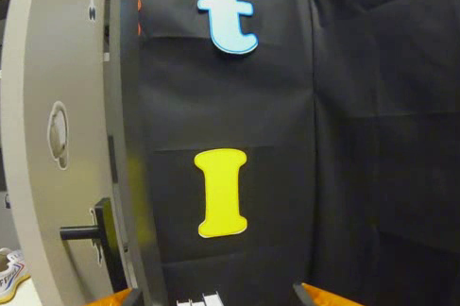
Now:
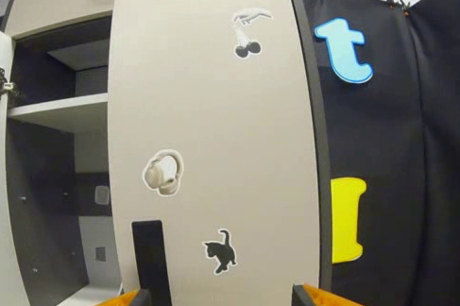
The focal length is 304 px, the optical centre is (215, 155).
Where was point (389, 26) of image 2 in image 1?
out of view
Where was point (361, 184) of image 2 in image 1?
[240, 156]
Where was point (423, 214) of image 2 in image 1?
[315, 187]
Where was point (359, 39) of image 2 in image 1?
[247, 10]
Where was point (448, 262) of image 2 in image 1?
[343, 236]
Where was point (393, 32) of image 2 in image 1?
[290, 3]
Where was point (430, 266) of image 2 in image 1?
[326, 240]
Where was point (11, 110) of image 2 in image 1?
out of view
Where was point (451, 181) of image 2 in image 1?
[342, 154]
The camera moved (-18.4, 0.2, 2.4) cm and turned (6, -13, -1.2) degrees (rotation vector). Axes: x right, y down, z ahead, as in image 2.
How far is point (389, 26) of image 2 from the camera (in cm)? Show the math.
Match in image 1: out of view, so can't triangulate
Depth by eye ≈ 100.9 cm
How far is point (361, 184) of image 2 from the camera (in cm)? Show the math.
Match in image 1: (240, 156)
Lens distortion: too large to triangulate
Depth by eye ≈ 96.6 cm
